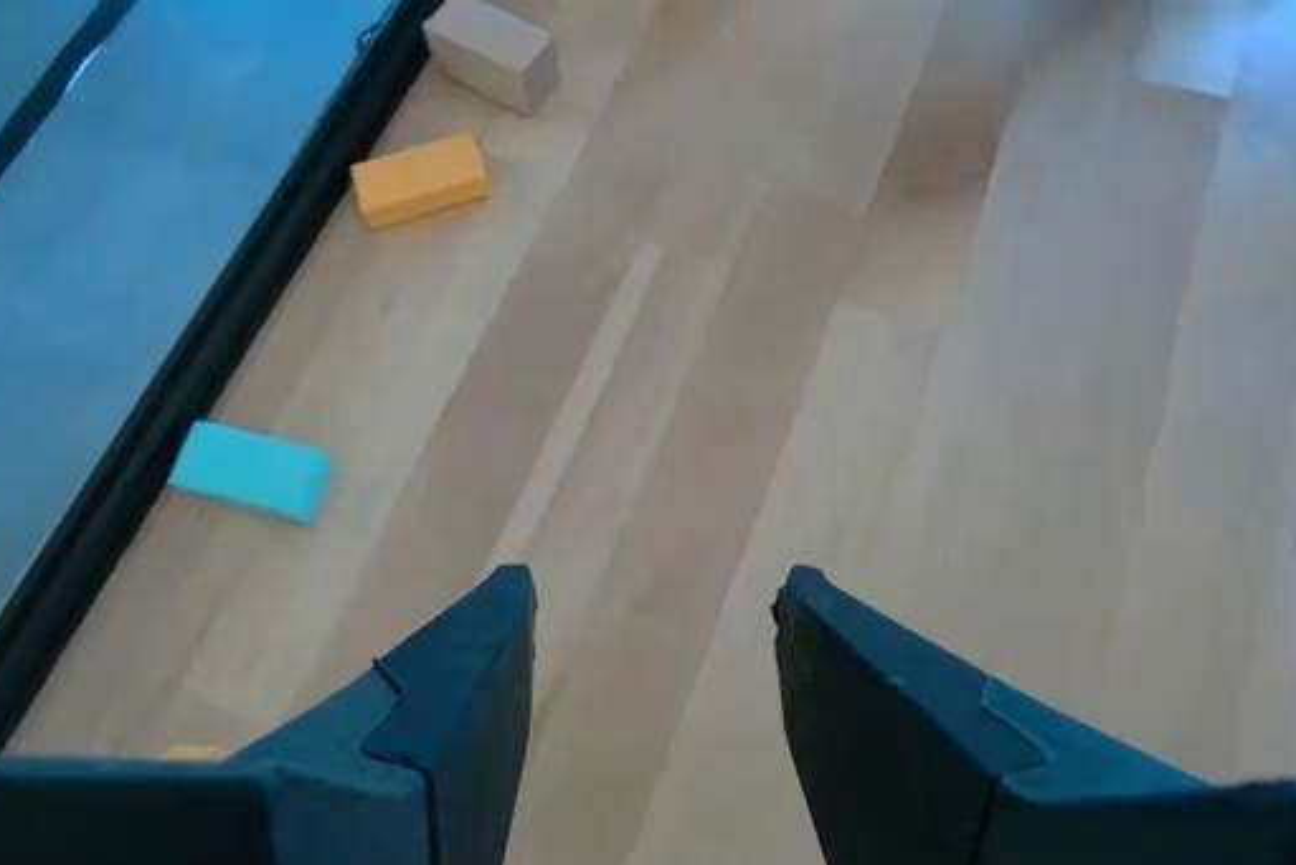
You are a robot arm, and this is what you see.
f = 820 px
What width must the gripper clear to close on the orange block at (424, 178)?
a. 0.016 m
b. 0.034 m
b. 0.034 m
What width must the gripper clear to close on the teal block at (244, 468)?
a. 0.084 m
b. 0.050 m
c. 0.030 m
c. 0.030 m
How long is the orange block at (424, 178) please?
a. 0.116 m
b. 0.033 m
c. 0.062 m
c. 0.062 m
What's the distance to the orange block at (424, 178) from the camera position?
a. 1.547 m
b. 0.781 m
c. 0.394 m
c. 0.394 m
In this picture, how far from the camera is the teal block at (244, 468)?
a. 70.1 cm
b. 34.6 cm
b. 34.6 cm
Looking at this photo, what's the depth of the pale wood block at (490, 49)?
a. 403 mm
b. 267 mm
a. 403 mm
